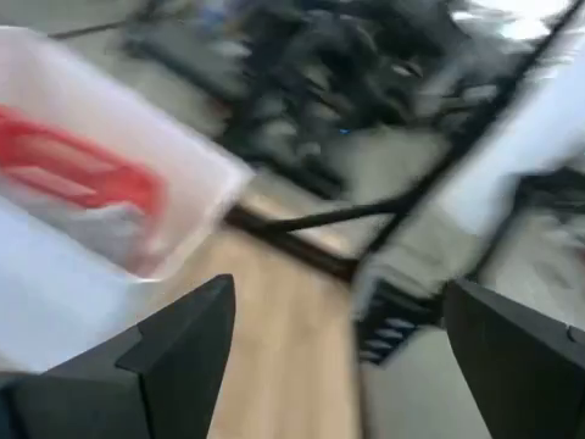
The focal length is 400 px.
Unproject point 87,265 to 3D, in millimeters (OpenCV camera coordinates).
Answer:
(-178, 40, 347)

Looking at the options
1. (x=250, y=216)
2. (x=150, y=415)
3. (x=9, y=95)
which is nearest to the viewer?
(x=150, y=415)

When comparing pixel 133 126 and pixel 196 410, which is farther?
pixel 133 126

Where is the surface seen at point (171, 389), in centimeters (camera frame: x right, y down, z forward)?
(-2.1, 2.9, 6.7)

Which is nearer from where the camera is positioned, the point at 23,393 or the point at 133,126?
the point at 23,393

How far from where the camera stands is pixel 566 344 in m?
0.07

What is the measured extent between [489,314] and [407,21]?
468 millimetres

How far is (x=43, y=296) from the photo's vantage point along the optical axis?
0.36 m

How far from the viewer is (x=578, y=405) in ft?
0.19

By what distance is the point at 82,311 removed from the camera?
0.36 meters

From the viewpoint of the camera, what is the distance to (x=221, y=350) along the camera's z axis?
3.67 inches

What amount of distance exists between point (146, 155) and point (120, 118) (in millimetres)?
56

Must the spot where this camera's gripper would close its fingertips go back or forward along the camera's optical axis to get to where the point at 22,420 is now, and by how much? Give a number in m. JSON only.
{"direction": "back", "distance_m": 0.072}

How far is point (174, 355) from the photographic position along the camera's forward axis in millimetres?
68

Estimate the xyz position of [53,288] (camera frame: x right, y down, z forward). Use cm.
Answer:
(-21.4, 6.2, 35.6)

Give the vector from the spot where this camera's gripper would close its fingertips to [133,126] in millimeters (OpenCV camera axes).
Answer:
(-222, -143, 416)

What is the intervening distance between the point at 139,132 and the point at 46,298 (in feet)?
0.82

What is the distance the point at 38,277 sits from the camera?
35.2 cm

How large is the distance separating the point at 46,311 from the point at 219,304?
35.1 centimetres

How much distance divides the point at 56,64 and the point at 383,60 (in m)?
0.41

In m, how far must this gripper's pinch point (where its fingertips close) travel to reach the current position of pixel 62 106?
0.54

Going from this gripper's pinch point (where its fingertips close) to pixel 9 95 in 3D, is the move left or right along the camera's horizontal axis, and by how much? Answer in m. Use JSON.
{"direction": "left", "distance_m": 0.376}

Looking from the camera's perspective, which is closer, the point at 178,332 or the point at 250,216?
the point at 178,332

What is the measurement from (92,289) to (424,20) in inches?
18.05

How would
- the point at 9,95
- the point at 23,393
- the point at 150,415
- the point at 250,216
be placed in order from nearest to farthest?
the point at 23,393, the point at 150,415, the point at 9,95, the point at 250,216

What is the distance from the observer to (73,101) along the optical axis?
51.7cm

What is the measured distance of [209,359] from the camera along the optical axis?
85 millimetres
